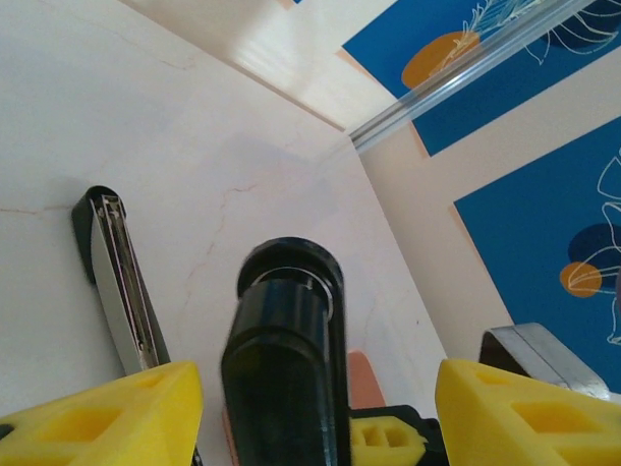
Q: What depth does the camera see pixel (x=292, y=65) at?
A: approx. 25.8 in
Q: Depth estimate for pixel (x=87, y=440), please.
A: approx. 2.6 in
Q: Of pixel (x=441, y=69) and pixel (x=194, y=122), which sits deeper in the scene?
A: pixel (x=441, y=69)
Q: Of the two, pixel (x=171, y=179) and pixel (x=85, y=313), which one is farther back?
A: pixel (x=171, y=179)
